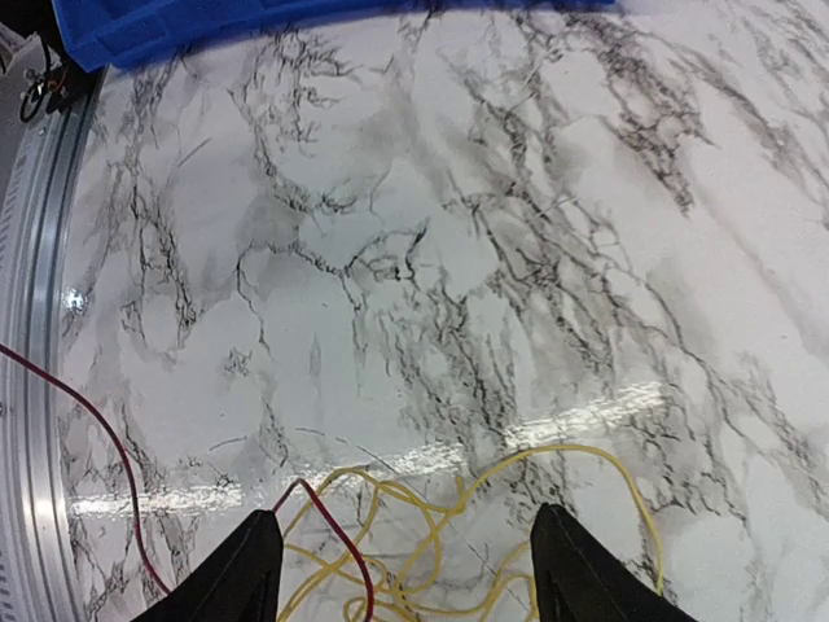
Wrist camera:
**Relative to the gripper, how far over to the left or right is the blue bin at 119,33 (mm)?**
left: 228 mm

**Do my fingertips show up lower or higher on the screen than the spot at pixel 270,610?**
higher

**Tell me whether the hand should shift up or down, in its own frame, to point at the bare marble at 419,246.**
up

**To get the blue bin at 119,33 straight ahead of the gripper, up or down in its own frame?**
up

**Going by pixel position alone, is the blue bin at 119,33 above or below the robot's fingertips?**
above

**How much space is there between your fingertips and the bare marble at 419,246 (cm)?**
14.1 cm

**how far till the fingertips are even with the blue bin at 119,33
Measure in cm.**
27.1 cm

